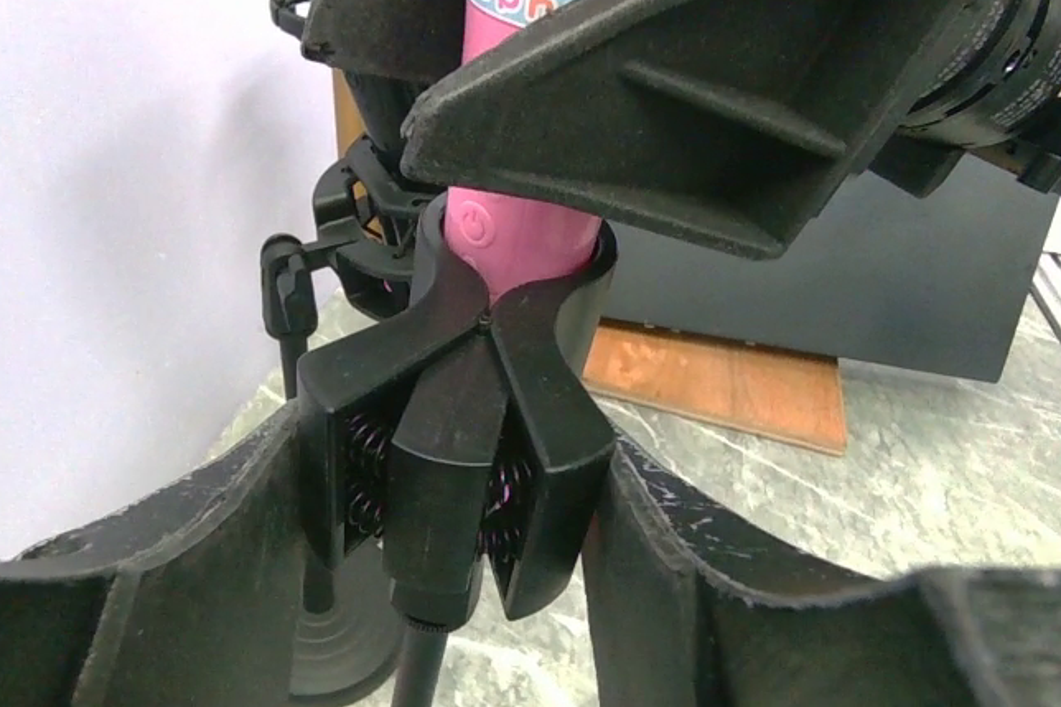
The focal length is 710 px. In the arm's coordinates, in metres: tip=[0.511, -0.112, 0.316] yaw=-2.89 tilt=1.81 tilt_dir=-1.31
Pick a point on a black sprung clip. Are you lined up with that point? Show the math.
Black sprung clip: at (453, 429)
Where the gripper would land if it went straight down: (455, 419)
Error right in the picture ≈ 0.001 m
Error up in the picture ≈ -0.027 m
Picture right, in the arm's axes = (cos(yaw), sin(yaw)) = (cos(-2.89), sin(-2.89)) = (-0.969, -0.249)
Picture up, in the arm's axes = (-sin(yaw), cos(yaw)) = (0.249, -0.969)
Move = error right × picture right + error up × picture up = 0.001 × (-0.969, -0.249) + (-0.027) × (0.249, -0.969) = (-0.008, 0.026) m
Target = tip + move = (0.511, -0.112) + (-0.008, 0.026) = (0.503, -0.086) m
Distance to move = √((-0.008)² + 0.026²) = 0.027 m
Lined up (within 0.02 m)? 0.027 ≥ 0.02, so no
